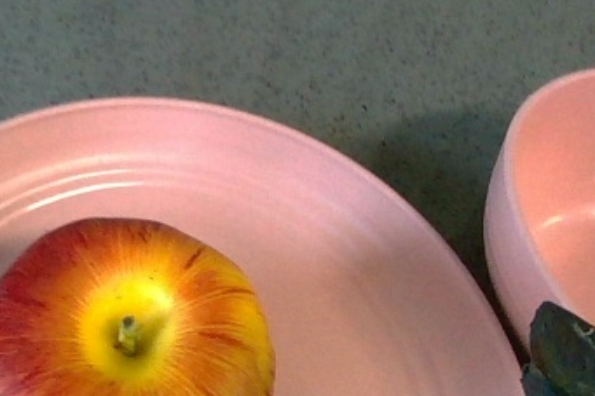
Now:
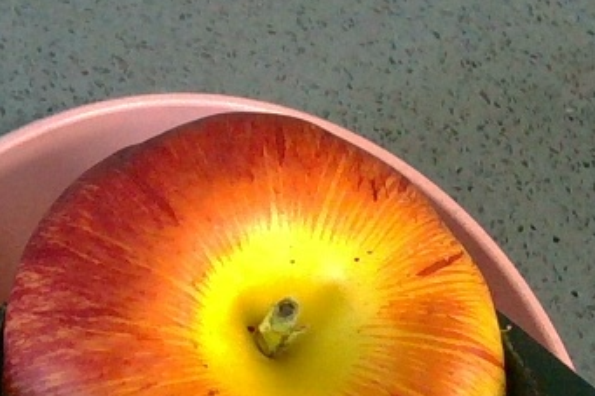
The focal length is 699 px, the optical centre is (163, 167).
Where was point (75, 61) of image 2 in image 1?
[487, 79]
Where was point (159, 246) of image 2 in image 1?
moved
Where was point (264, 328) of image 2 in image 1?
moved
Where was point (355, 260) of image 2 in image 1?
moved
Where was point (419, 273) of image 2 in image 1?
moved
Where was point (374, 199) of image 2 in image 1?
moved
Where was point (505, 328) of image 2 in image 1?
on the gripper
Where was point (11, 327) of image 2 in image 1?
on the gripper
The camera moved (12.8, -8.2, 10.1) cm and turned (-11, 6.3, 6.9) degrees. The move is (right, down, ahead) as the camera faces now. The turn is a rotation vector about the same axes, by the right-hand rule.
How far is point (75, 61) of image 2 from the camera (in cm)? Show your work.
Same point in image 1: (487, 79)
Lens distortion: small
With the camera's turn undone = (487, 79) rotated by (11, -6.3, -6.9) degrees = (390, -90)
Shift in x = 390 - 75 = 315 px
Pixels from centre = 390 - 163 = 227 px
Depth = (focal length * move right - pixels from centre * move ahead) / shift = (699 * 12.8 - 227 * 10.1) / 315 = (8947.2 - 2292.7) / 315 = 6654.5 / 315 = 21.1 cm
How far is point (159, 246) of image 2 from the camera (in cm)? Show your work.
Same point in image 1: it moved, so can't triangulate
Depth by eye ~ 8.3 cm
